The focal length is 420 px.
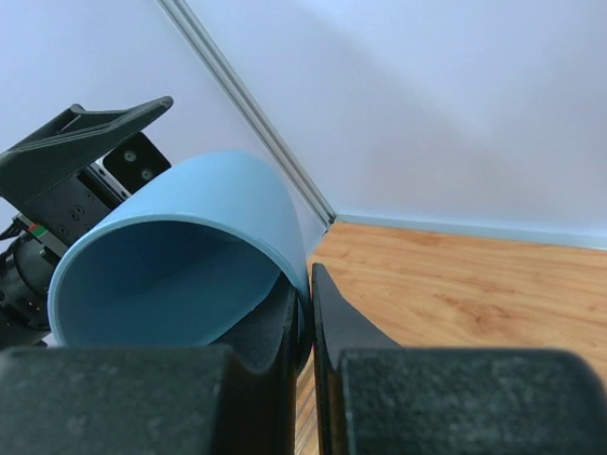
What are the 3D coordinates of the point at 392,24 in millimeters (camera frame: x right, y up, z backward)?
(118, 268, -544)

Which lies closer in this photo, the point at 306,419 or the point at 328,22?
the point at 328,22

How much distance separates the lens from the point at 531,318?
0.565m

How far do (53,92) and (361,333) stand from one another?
2.451 ft

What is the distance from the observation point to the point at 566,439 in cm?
2.9

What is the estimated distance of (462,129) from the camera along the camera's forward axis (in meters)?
0.603

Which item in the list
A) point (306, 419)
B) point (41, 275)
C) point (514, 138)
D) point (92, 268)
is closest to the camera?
point (92, 268)

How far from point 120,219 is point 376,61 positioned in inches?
22.42

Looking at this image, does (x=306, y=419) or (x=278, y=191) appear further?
(x=306, y=419)

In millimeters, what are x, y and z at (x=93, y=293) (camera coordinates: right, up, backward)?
(-71, -22, -142)

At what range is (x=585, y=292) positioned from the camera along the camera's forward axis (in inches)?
21.51

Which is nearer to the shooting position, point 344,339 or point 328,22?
point 344,339

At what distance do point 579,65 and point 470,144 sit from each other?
0.187 meters

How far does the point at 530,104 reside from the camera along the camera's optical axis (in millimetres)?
511

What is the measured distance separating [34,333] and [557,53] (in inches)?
21.50

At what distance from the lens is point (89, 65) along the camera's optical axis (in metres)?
0.692

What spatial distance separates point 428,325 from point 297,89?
0.466 m

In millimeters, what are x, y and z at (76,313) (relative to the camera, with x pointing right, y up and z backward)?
(-72, -27, -133)

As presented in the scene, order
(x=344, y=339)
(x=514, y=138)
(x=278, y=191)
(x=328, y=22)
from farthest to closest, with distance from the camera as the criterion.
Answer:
(x=328, y=22) → (x=514, y=138) → (x=278, y=191) → (x=344, y=339)

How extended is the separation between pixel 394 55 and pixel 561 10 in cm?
21.3

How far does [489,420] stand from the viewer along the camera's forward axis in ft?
0.099

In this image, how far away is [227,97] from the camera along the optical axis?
857 mm

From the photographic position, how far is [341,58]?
641 millimetres
